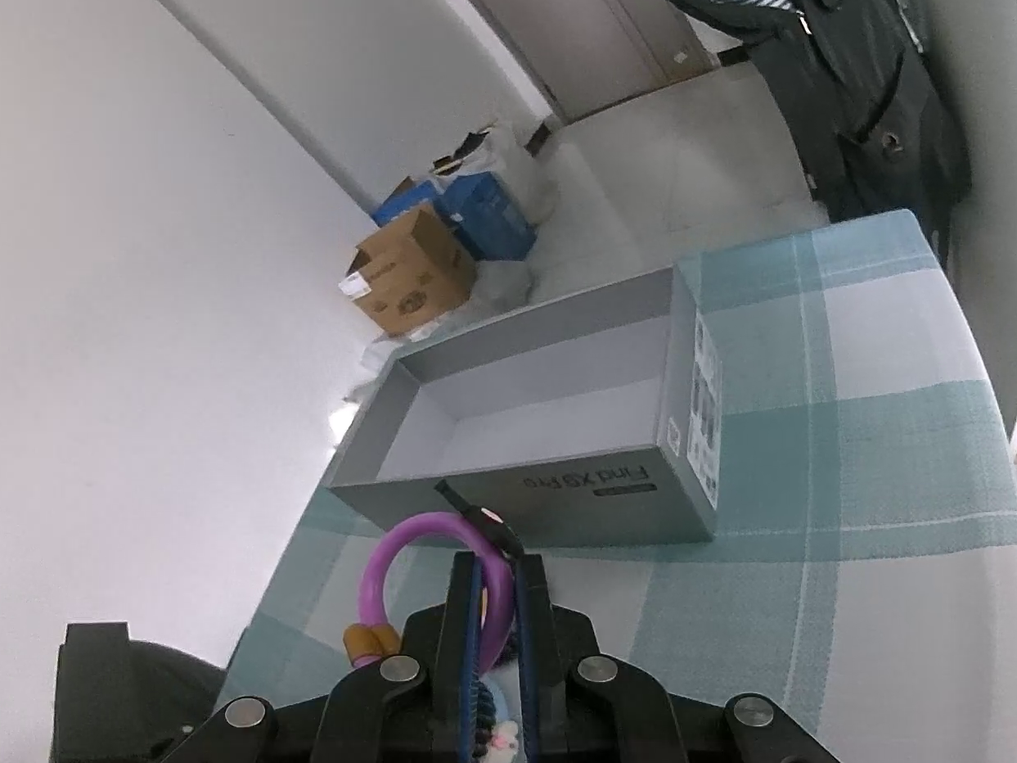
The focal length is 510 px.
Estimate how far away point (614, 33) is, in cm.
170.1
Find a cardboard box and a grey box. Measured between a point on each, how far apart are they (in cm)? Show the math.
Cardboard box: pixel (410, 273), depth ≈ 112.6 cm
Grey box: pixel (573, 413), depth ≈ 26.8 cm
Offset across the image ≈ 44.4 cm
Depth offset = 112.6 - 26.8 = 85.8 cm
Straight-line distance = √(offset across the image² + depth offset²) = √(44.4² + 85.8²) = 96.6 cm
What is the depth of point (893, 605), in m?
0.12
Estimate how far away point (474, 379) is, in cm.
29.5
